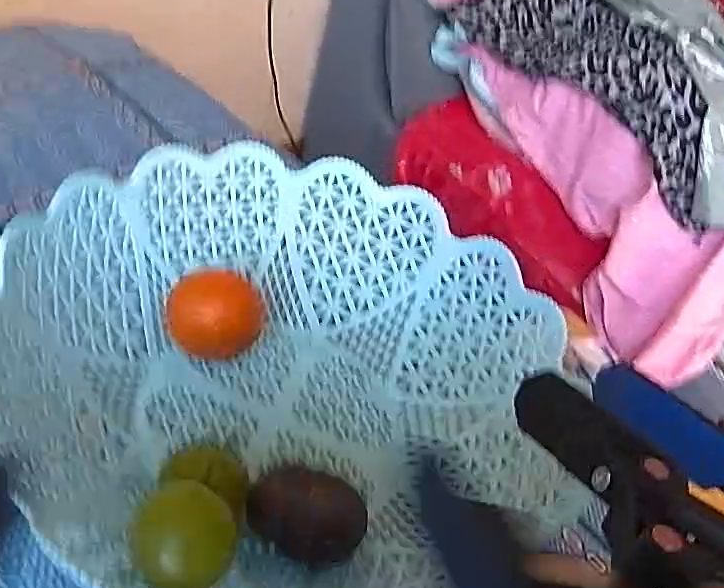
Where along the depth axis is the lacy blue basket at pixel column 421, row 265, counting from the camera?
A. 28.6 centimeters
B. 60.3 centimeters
A
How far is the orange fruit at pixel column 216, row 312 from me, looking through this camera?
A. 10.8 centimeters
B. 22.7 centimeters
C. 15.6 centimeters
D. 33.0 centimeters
B
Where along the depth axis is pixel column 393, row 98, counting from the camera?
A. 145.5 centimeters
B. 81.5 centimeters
A
